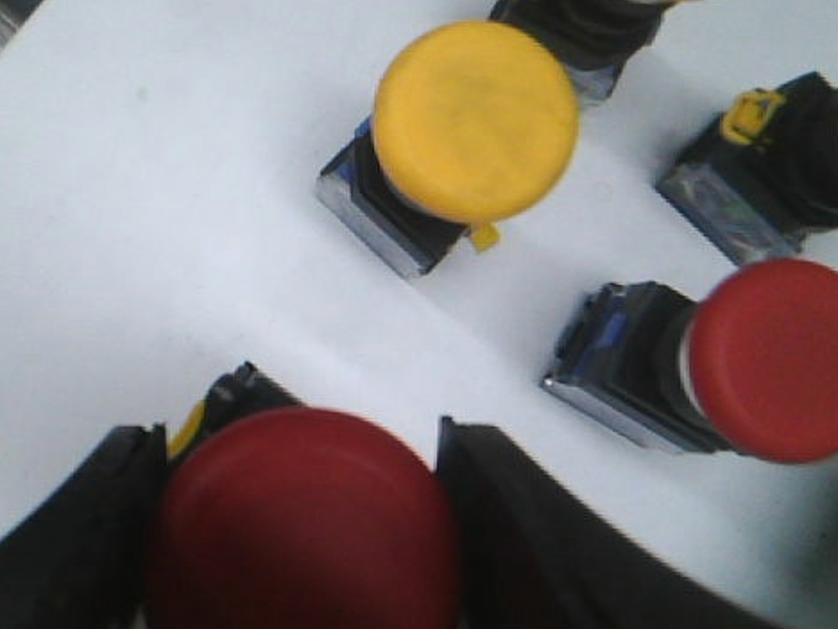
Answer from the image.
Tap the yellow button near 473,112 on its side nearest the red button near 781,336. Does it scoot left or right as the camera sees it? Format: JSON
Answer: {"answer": "left"}
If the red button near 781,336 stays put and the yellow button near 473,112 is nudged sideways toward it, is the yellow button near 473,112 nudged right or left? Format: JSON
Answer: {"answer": "right"}
